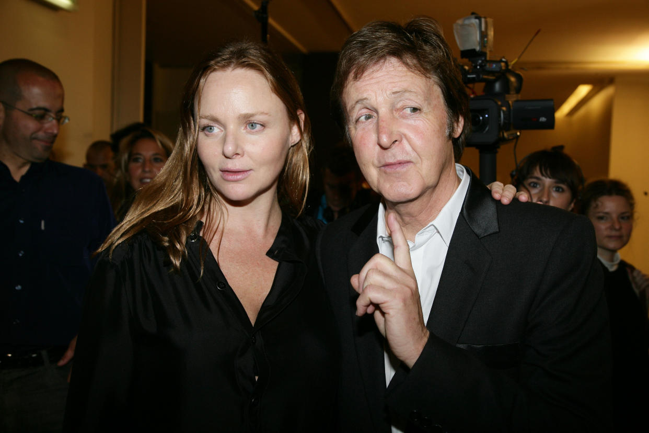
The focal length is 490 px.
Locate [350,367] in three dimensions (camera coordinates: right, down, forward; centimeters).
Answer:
(8, 46, 149)

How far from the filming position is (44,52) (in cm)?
392

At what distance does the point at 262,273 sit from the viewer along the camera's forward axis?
5.18 ft

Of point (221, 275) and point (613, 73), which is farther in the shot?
point (613, 73)

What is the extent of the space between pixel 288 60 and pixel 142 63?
293 cm

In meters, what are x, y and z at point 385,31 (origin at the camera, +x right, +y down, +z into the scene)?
(0.19, -0.57, 1.51)

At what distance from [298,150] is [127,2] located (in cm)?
426

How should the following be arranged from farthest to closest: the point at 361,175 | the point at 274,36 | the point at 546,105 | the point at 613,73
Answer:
the point at 613,73 > the point at 274,36 > the point at 361,175 > the point at 546,105

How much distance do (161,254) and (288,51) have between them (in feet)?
22.2

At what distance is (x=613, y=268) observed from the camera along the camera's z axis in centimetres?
284

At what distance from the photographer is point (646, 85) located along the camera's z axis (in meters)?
8.52

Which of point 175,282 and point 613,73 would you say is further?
point 613,73

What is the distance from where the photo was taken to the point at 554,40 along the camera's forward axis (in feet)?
23.4

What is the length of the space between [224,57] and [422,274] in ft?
3.03

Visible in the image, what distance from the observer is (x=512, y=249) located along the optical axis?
4.34ft

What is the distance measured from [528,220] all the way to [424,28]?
0.66 metres

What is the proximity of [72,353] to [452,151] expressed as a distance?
6.66ft

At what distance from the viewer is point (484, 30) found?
7.59ft

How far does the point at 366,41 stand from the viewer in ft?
4.95

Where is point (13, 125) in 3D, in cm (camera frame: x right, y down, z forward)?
(-157, -46, 247)

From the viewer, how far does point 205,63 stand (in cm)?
157

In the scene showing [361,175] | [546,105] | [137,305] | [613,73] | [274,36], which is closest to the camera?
[137,305]

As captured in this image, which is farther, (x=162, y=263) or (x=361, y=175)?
(x=361, y=175)
